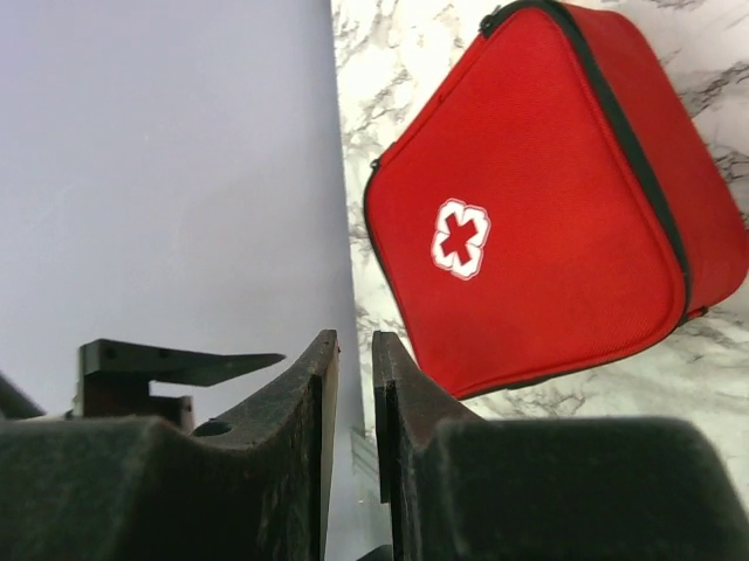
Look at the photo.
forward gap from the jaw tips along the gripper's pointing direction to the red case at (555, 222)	5 in.
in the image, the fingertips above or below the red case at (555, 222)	Below.
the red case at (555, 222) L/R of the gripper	Right.
